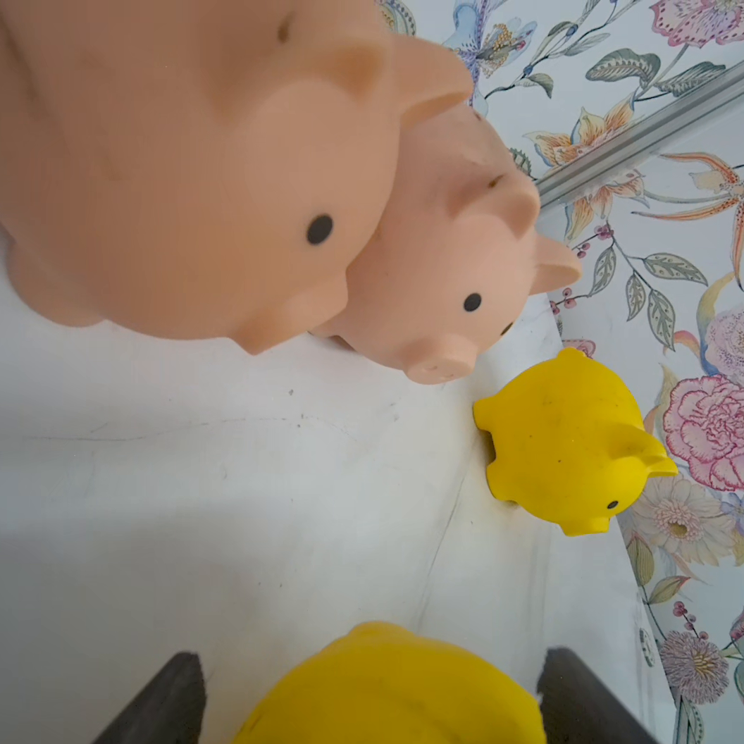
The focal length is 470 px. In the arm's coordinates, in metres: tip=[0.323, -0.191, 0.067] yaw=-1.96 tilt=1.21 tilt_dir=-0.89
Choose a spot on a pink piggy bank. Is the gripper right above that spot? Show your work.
Pink piggy bank: at (175, 142)
Where the gripper would land: (187, 681)
Gap right in the picture ≈ -0.066 m
Gap up in the picture ≈ 0.077 m
Picture right, in the arm's axes = (cos(yaw), sin(yaw)) = (cos(-1.96), sin(-1.96)) = (-0.379, -0.925)
Picture up, in the arm's axes = (-sin(yaw), cos(yaw)) = (0.925, -0.379)
Move = gap right · picture right + gap up · picture up = -0.066 · (-0.379, -0.925) + 0.077 · (0.925, -0.379) = (0.096, 0.032) m
Goal = tip + move = (0.323, -0.191) + (0.096, 0.032) = (0.419, -0.159) m
Distance to move = √(0.096² + 0.032²) = 0.101 m
Lined up (within 0.02 m)? 0.101 ≥ 0.02, so no
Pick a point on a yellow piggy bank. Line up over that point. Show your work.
Yellow piggy bank: at (578, 456)
Where the gripper would land: (187, 681)
Gap right in the picture ≈ 0.210 m
Gap up in the picture ≈ 0.116 m
Picture right, in the arm's axes = (cos(yaw), sin(yaw)) = (cos(-1.96), sin(-1.96)) = (-0.379, -0.925)
Picture up, in the arm's axes = (-sin(yaw), cos(yaw)) = (0.925, -0.379)
Move = gap right · picture right + gap up · picture up = 0.210 · (-0.379, -0.925) + 0.116 · (0.925, -0.379) = (0.028, -0.238) m
Goal = tip + move = (0.323, -0.191) + (0.028, -0.238) = (0.351, -0.429) m
Distance to move = √(0.028² + (-0.238)²) = 0.240 m
Lined up already (within 0.02 m)? 0.240 ≥ 0.02, so no
